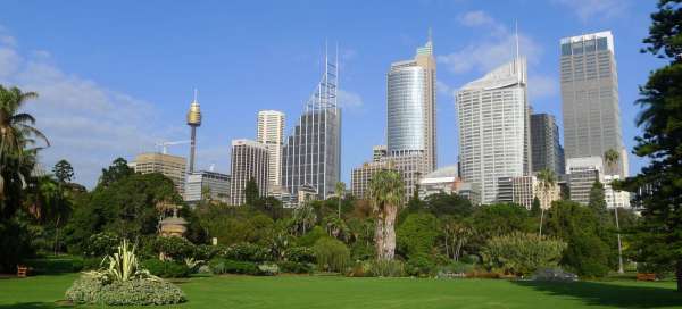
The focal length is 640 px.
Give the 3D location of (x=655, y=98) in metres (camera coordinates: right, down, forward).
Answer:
(11.62, -2.08, 23.81)

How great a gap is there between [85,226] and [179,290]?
56148 millimetres

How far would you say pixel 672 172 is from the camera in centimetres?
2170

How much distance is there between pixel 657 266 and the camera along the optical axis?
22.1 metres

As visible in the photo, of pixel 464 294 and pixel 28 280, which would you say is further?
pixel 28 280

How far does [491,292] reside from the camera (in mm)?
31047

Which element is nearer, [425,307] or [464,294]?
[425,307]

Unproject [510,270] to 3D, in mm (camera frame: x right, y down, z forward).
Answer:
(14647, 10042, 55500)

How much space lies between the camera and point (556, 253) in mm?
53938

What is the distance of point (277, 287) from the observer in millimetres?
35406

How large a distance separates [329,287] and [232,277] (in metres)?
14.7

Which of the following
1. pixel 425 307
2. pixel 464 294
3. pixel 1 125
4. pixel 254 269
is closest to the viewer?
pixel 425 307

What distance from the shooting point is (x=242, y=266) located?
53.2m

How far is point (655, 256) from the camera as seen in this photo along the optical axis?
69.4 ft

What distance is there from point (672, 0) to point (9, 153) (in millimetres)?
34596

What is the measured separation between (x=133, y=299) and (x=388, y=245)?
134 ft

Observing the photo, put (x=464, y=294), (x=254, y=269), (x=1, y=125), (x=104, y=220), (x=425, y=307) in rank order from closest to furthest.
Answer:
(x=425, y=307), (x=464, y=294), (x=1, y=125), (x=254, y=269), (x=104, y=220)

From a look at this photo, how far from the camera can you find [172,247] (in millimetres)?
51250

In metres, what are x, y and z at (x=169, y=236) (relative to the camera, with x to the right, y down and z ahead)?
(-14.12, 6.80, 53.16)

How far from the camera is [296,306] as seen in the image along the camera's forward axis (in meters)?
22.8

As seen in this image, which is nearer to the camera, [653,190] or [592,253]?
[653,190]

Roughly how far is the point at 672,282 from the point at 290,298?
31.3 m

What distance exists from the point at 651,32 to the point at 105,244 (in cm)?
4137
